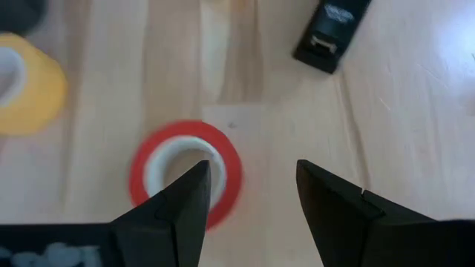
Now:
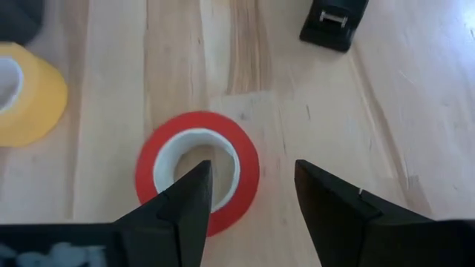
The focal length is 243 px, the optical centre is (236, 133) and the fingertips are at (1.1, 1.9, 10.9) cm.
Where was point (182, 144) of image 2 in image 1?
[173, 150]
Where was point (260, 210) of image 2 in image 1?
[244, 213]
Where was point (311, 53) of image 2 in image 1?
[301, 71]
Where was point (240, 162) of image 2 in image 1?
[226, 168]
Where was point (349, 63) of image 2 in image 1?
[335, 83]
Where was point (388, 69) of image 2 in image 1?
[369, 94]
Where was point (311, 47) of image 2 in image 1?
[302, 65]
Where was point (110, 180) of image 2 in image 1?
[102, 179]
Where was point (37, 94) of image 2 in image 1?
[37, 87]
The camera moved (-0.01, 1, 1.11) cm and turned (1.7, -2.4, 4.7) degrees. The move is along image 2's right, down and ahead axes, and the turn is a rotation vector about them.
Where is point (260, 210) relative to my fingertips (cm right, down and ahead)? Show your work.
Same point in image 1: (244, 213)
Lens distortion: small, but there's too little parallax to triangulate reliably
Depth ≈ 13.2 cm
Right of the camera = (x − centre x) × depth / focal length = (260 − 236) × 13.2 / 243 = 1.3 cm
Down from the camera = (y − centre y) × depth / focal length = (210 − 133) × 13.2 / 243 = 4.2 cm
Offset = (right, down, depth) − fingertips = (1.3, 4.2, 13.2) − (1.1, 1.9, 10.9) = (0.2, 2.3, 2.3) cm
If I closed now, would that point be between the fingertips? no
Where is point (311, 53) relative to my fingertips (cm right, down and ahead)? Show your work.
Same point in image 1: (301, 71)
Lens distortion: small
Without the rotation = (301, 71) rotated by (-1.7, 2.4, -4.7) degrees = (306, 72)
Disparity in y = 72 − 53 = 19 px
Pixels from centre = 72 − 133 = -61 px
Depth = (focal length × move down − pixels from centre × move ahead) / disparity = (243 × 1 − (-61) × 1.11) / 19 = (243 − (-67.71)) / 19 = 310.71 / 19 = 16.4 cm
Right of the camera = (x − centre x) × depth / focal length = (311 − 236) × 16.4 / 243 = 5.1 cm
Down from the camera = (y − centre y) × depth / focal length = (53 − 133) × 16.4 / 243 = -5.4 cm
Offset = (right, down, depth) − fingertips = (5.1, -5.4, 16.4) − (1.1, 1.9, 10.9) = (4.0, -7.3, 5.5) cm
If I closed now, would that point be between the fingertips? no
